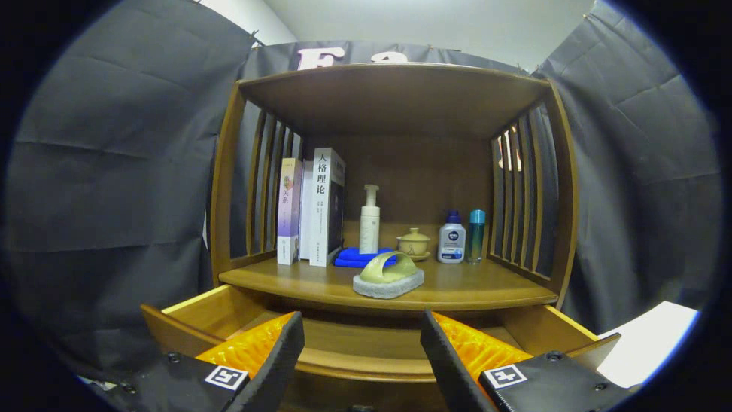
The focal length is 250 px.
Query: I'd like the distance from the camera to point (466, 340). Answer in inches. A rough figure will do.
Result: 4 inches
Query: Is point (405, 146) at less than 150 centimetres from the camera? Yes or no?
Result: Yes
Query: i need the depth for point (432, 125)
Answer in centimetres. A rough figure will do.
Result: 56 centimetres
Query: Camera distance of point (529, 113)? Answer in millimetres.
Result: 385 millimetres
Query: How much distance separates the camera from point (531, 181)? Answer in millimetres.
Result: 415 millimetres
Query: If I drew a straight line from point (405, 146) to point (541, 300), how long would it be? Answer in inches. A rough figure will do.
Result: 21 inches
